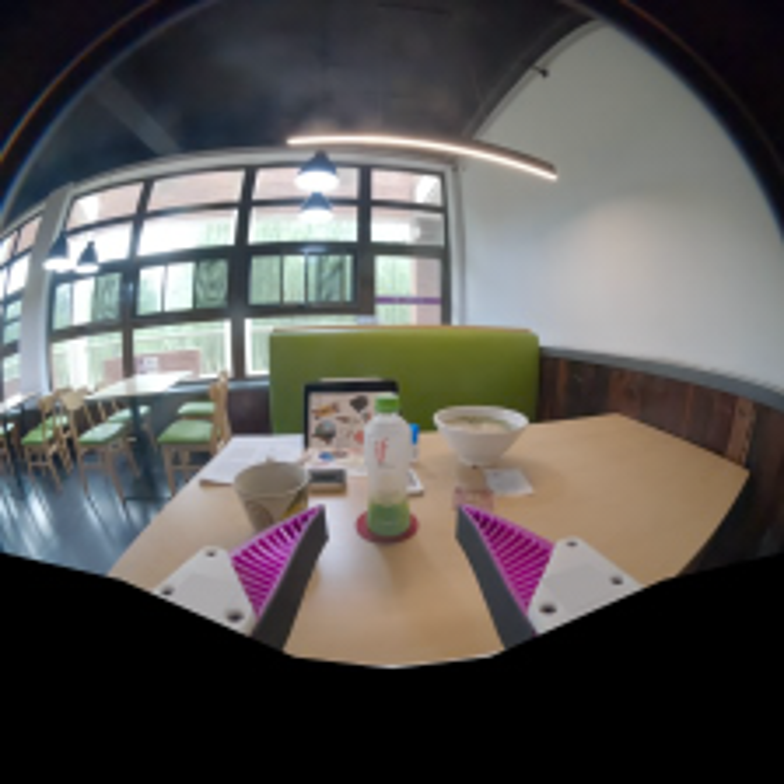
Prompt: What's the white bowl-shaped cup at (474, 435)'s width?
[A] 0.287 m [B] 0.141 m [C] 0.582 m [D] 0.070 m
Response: [B] 0.141 m

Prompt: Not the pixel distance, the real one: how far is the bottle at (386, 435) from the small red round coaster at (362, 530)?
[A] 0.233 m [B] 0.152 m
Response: [B] 0.152 m

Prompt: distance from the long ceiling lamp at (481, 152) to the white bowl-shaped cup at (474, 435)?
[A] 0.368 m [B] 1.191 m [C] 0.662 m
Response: [B] 1.191 m

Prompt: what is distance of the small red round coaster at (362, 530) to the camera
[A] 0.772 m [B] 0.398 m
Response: [B] 0.398 m

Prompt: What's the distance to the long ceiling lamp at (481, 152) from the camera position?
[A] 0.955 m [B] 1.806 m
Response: [A] 0.955 m

